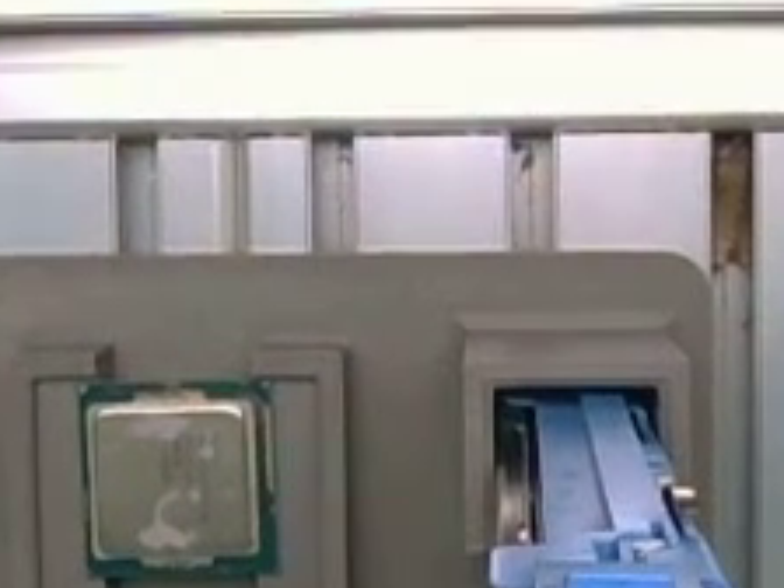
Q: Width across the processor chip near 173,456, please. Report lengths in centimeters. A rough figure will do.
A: The real width of the processor chip near 173,456 is roughly 3 centimeters.
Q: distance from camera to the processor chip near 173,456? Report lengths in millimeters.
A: The z-distance from the camera to the processor chip near 173,456 is 261 millimeters.
